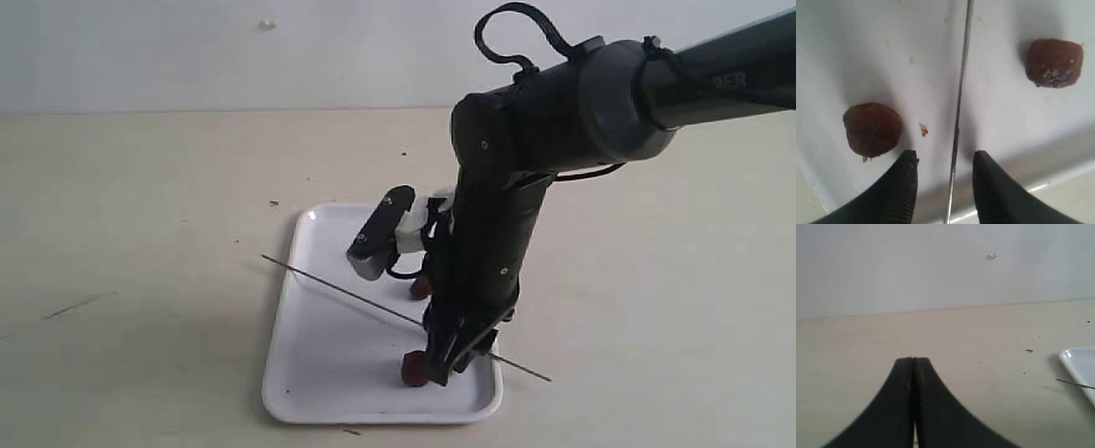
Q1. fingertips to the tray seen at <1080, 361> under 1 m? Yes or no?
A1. yes

